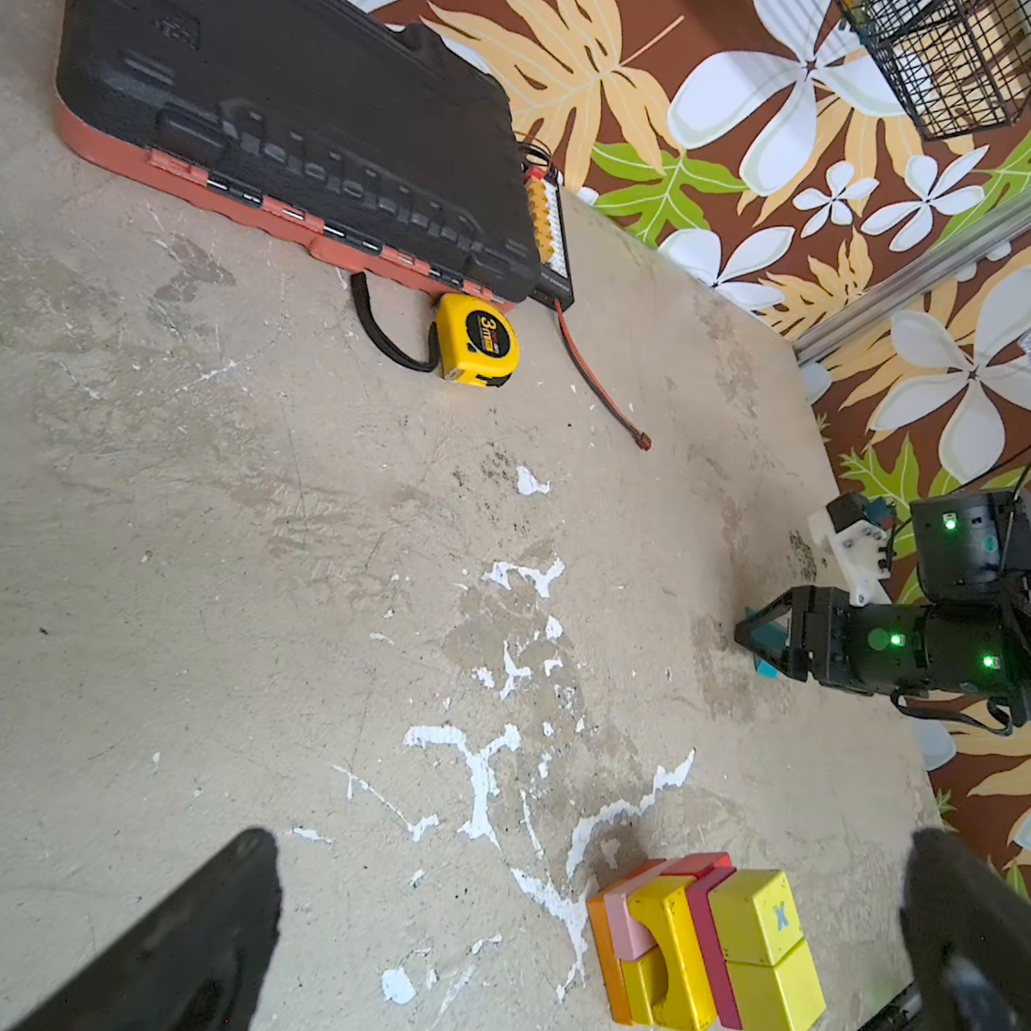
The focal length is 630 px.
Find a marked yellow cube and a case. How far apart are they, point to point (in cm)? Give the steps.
Marked yellow cube: pixel (750, 903), depth ≈ 29.9 cm
Case: pixel (235, 90), depth ≈ 31.8 cm
Gap across the image ≈ 44.9 cm
Depth gap = 31.8 - 29.9 = 1.9 cm
Straight-line distance = sqrt(gap across the image^2 + depth gap^2) = sqrt(44.9^2 + 1.9^2) = 44.9 cm
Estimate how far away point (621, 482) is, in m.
0.520
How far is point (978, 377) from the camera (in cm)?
82.1
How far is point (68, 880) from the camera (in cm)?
21.8
